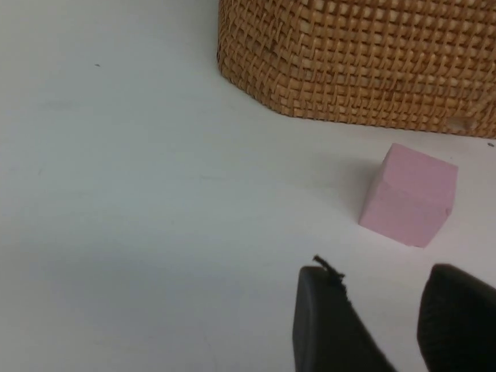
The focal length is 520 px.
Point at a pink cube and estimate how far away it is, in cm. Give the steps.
Pixel: (411, 198)
Edge pixels: (394, 239), (428, 155)
Size in pixels = √((428 − 394)² + (239 − 155)²) = 91 px
Real size ≈ 4.6 cm
Distance = focal length × real size ÷ size in pixels = 520 × 4.6 ÷ 91 = 26.3 cm
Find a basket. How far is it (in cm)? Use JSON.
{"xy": [390, 43], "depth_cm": 28.5}
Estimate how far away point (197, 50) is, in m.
0.370
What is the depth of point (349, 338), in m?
0.083
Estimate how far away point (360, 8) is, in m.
0.272
